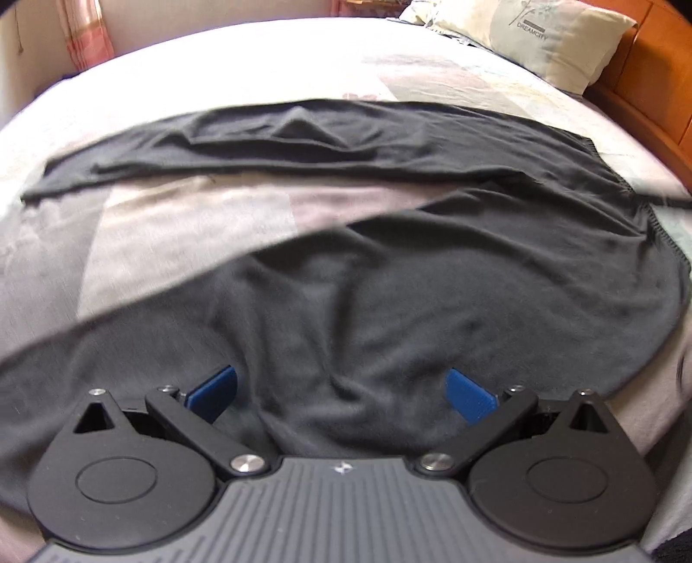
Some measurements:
The real-world distance between pixel (x=76, y=267) and pixel (x=128, y=113) is approximately 33.8 centimetres.
Between pixel (x=446, y=203) and pixel (x=473, y=434), the more distant from the lens is pixel (x=446, y=203).
In the real scene, pixel (x=446, y=203) and pixel (x=473, y=434) are separated by 20.6 centimetres, point to point.
Between pixel (x=179, y=525) and pixel (x=76, y=267), the lens is nearest to pixel (x=179, y=525).
The difference in camera distance, pixel (x=128, y=113) minus pixel (x=299, y=184), is 11.0 centimetres.
